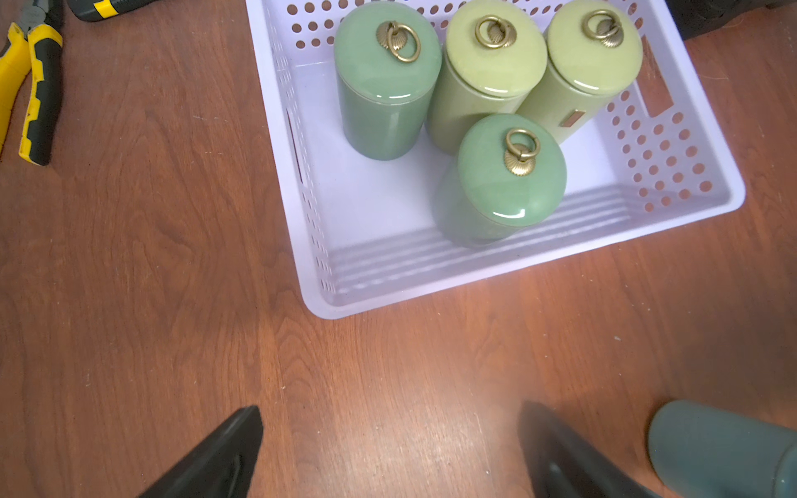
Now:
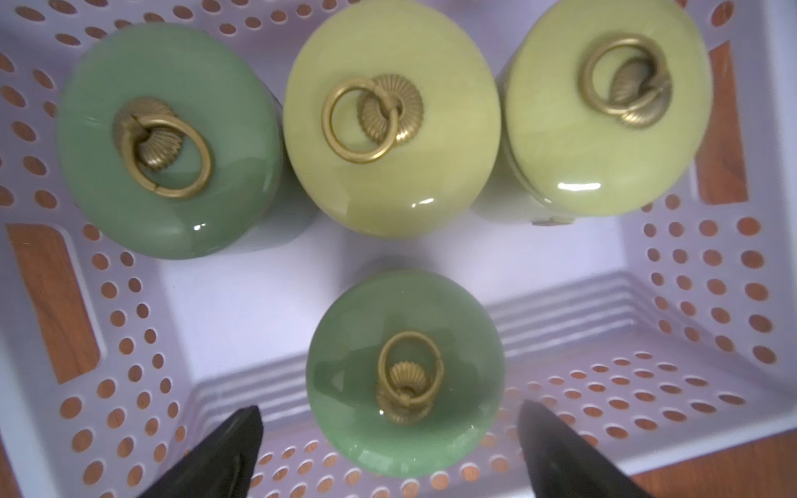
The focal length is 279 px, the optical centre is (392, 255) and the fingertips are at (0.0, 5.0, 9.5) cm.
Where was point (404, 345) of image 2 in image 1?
[515, 135]
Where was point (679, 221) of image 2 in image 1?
[642, 134]
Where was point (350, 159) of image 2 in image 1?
[486, 46]
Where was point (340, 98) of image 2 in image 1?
[483, 22]
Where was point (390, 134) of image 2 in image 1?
[505, 38]
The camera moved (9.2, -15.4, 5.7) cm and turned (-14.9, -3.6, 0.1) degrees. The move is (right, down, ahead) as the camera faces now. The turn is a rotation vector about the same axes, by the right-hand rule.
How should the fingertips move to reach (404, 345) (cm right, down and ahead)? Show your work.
Same point in image 1: (515, 135)
Lens distortion: small
Corrected for the turn = (515, 135) rotated by (14.9, 3.6, -0.1) degrees = (560, 29)
Disparity in y = 29 - 345 = -316 px
Pixels from centre = 29 - 255 = -226 px
Depth = (focal length × move down - pixels from centre × move ahead) / disparity = (279 × (-15.4) - (-226) × 5.7) / (-316) = (-4296.6 - (-1288.2)) / (-316) = -3008.4 / (-316) = 9.5 cm
Right of the camera ≈ 0.4 cm
Down from the camera ≈ 2.9 cm
Offset = (right, down, depth) - fingertips = (0.4, 2.9, 9.5) - (0.0, 5.0, 9.5) = (0.4, -2.1, 0.0) cm
Between the fingers? no
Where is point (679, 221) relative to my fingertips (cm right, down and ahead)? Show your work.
Same point in image 1: (642, 134)
Lens distortion: small
Corrected for the turn = (642, 134) rotated by (14.9, 3.6, -0.1) degrees = (725, 20)
Disparity in y = 20 - 221 = -201 px
Pixels from centre = 20 - 255 = -235 px
Depth = (focal length × move down - pixels from centre × move ahead) / disparity = (279 × (-15.4) - (-235) × 5.7) / (-201) = (-4296.6 - (-1339.5)) / (-201) = -2957.1 / (-201) = 14.7 cm
Right of the camera = (x - centre x) × depth / focal length = (679 - 392) × 14.7 / 279 = 15.1 cm
Down from the camera = (y - centre y) × depth / focal length = (221 - 255) × 14.7 / 279 = -1.8 cm
Offset = (right, down, depth) - fingertips = (15.1, -1.8, 14.7) - (0.0, 5.0, 9.5) = (15.1, -6.8, 5.2) cm
Between the fingers? no
